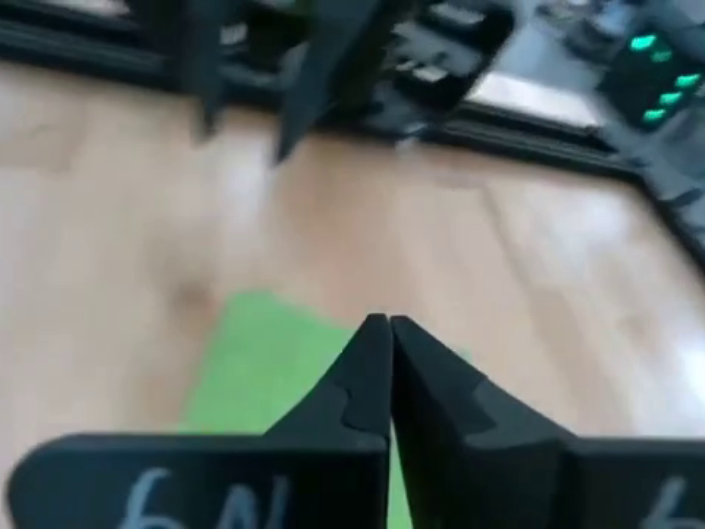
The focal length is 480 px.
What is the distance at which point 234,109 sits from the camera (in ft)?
1.318

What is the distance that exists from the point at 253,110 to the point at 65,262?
0.211 metres

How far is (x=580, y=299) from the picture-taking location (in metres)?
0.406

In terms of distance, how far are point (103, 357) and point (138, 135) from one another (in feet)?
0.584

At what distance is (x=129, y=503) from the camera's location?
3.5 cm

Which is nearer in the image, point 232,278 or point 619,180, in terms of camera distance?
point 232,278

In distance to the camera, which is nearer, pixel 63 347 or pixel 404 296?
pixel 63 347

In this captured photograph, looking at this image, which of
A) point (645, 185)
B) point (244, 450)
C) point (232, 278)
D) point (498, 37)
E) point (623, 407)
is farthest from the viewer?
point (645, 185)

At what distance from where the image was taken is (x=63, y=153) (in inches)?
12.17

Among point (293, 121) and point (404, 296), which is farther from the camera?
point (404, 296)

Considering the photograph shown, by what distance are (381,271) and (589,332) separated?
17.9 cm

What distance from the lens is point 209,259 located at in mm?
299

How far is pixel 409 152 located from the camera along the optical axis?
0.452 meters

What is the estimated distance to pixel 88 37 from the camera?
0.366 m

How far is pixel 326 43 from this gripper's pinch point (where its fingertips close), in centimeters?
10.1

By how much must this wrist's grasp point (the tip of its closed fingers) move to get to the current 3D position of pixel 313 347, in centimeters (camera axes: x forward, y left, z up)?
(17.7, 3.1, -3.1)

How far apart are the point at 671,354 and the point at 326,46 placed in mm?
398

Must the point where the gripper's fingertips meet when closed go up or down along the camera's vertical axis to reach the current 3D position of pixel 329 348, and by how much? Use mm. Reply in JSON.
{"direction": "down", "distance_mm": 33}

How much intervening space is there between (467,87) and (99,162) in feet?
0.796

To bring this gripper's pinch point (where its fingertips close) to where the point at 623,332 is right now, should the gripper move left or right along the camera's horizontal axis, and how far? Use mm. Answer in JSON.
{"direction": "right", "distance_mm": 216}

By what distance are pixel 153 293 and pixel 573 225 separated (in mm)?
391

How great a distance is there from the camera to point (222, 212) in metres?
0.327

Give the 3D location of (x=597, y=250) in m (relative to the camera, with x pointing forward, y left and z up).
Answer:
(0.461, -0.233, 0.013)

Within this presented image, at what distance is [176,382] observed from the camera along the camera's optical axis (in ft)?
0.802

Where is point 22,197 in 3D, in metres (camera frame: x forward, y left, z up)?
(0.279, 0.198, 0.040)

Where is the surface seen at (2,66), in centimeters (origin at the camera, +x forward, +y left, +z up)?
(33.8, 25.6, 14.4)

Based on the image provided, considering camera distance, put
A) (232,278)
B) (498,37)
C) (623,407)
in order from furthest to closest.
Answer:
(623,407) > (232,278) > (498,37)
